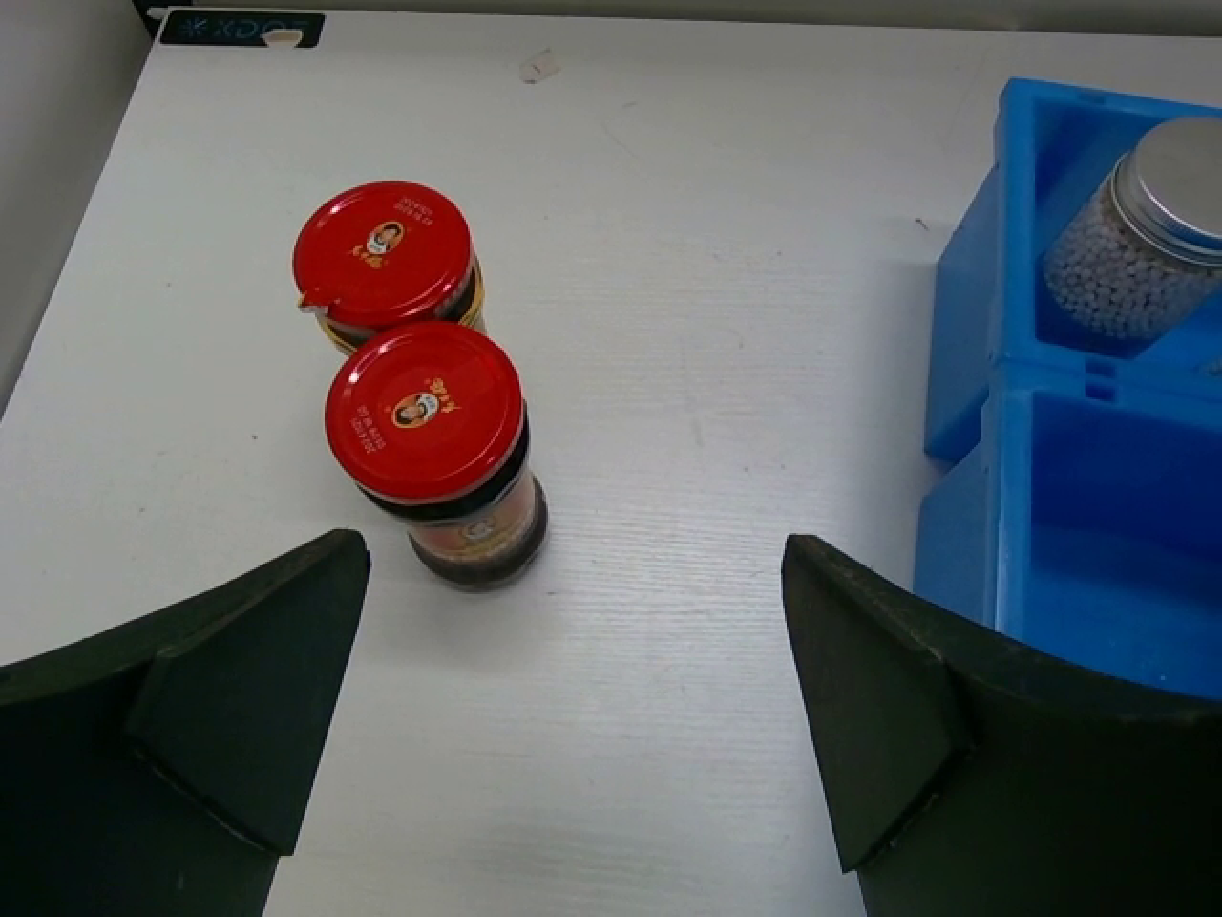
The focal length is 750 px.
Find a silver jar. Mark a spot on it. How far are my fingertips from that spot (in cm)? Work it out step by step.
Where the fingertips would meet: pixel (569, 550), depth ≈ 14.9 cm
Silver jar: pixel (1135, 262), depth ≈ 27.1 cm
Forward = object depth − fingertip depth = 27.1 − 14.9 = 12.2 cm
Right of the fingertips ≈ 20.2 cm
Down from the fingertips ≈ -9.1 cm
Total distance = √(forward² + right² + down²) = √(12.2² + 20.2² + (-9.1)²) = 25.3 cm
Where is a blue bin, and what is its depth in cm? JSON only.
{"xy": [1062, 134], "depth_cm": 34.1}
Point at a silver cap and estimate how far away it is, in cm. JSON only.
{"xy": [1169, 182], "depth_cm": 25.7}
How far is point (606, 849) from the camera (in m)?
0.316
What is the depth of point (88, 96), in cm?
49.9
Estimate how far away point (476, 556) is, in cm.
31.5
